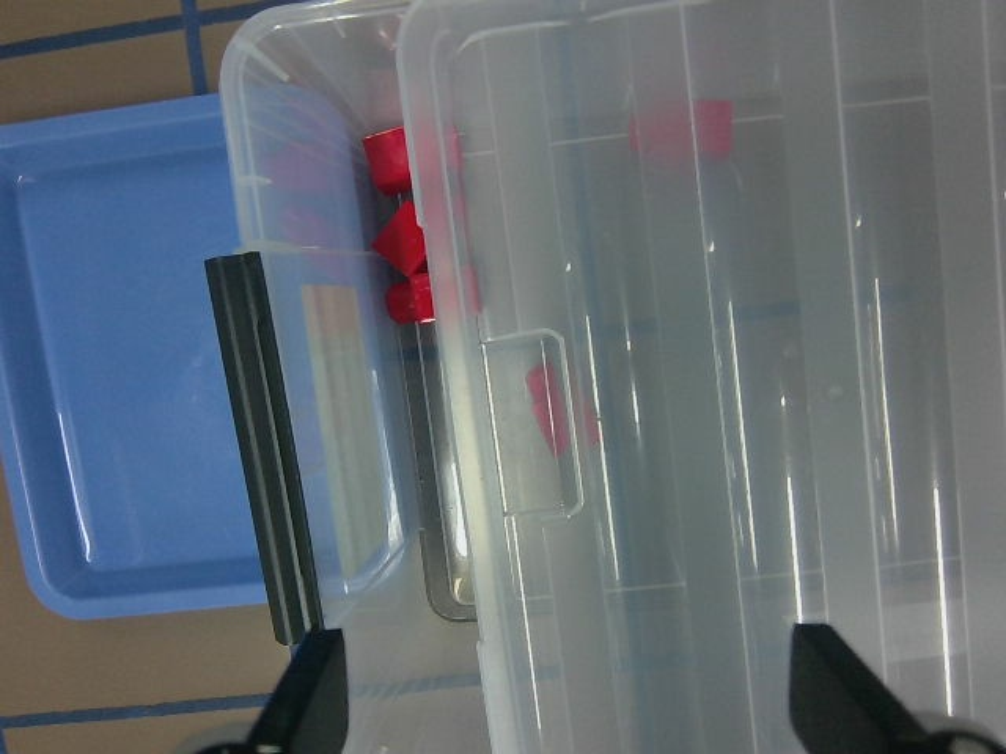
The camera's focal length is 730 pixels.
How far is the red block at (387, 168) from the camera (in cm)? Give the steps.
Real size ≈ 3.6 cm
Opposite edges: (383, 132), (391, 193)
Size in pixels = √((391 - 383)² + (193 - 132)²) = 62 px
Depth = focal length · real size / size in pixels = 730 · 3.6 / 62 = 42.4 cm
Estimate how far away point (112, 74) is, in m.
0.482
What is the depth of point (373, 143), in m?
0.444
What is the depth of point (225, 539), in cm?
51.1
